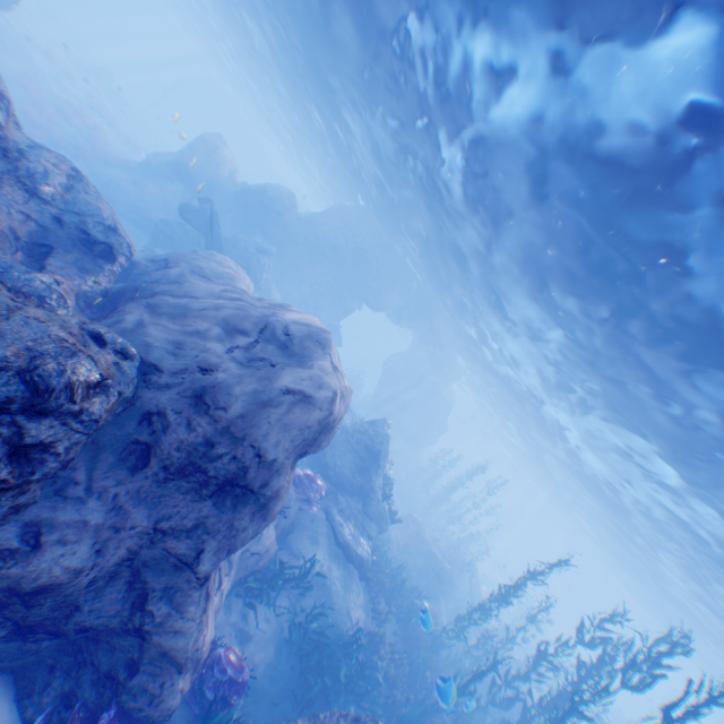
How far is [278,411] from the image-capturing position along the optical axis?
216 inches

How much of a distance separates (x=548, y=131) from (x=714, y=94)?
11.7 feet

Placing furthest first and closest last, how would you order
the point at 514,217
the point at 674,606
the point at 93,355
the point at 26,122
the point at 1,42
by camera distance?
the point at 674,606 → the point at 1,42 → the point at 26,122 → the point at 514,217 → the point at 93,355

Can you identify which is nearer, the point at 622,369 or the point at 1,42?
the point at 622,369

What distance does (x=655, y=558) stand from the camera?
24000mm

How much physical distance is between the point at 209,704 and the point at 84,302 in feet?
24.9

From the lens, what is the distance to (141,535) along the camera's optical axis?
482cm

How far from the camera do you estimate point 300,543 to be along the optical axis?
466 inches

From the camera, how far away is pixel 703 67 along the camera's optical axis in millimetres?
5395

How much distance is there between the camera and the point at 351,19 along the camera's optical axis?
505 inches

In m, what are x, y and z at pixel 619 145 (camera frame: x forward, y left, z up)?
(7.32, -5.20, 4.38)

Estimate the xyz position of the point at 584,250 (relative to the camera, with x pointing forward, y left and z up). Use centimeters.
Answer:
(1027, -631, 316)

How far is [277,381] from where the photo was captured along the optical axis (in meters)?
5.80

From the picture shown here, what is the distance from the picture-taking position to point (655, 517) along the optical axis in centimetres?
1914

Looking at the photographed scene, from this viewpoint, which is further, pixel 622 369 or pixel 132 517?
pixel 622 369

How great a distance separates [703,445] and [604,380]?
11.7ft

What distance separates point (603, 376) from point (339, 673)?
1341 centimetres

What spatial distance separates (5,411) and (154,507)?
235 centimetres

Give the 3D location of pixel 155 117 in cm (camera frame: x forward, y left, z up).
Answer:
(6944, 3960, 4698)

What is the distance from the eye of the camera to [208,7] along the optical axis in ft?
101

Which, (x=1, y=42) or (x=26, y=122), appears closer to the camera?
(x=26, y=122)

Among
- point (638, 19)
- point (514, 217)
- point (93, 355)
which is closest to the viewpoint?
point (93, 355)

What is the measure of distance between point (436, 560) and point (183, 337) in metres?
22.1
